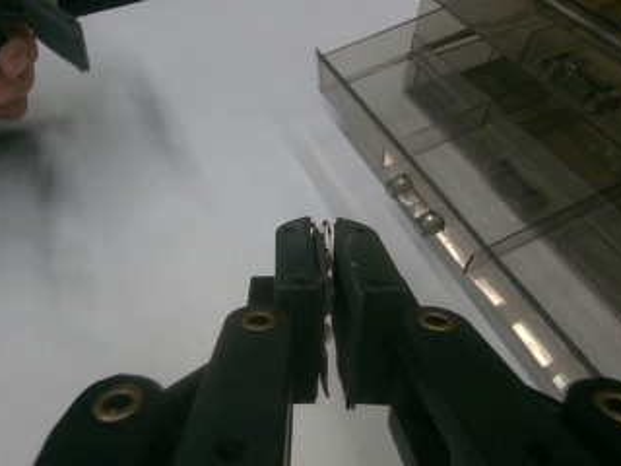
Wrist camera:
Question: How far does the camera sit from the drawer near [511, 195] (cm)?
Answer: It's 26 centimeters away.

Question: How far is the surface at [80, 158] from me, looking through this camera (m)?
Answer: The surface at [80, 158] sits about 0.28 meters away.

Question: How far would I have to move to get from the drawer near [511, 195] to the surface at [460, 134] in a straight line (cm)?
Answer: ~5 centimeters

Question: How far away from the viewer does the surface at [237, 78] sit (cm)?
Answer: The depth is 33 centimeters.

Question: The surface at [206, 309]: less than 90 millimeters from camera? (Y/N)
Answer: N

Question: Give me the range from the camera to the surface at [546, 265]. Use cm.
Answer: 24 centimeters.

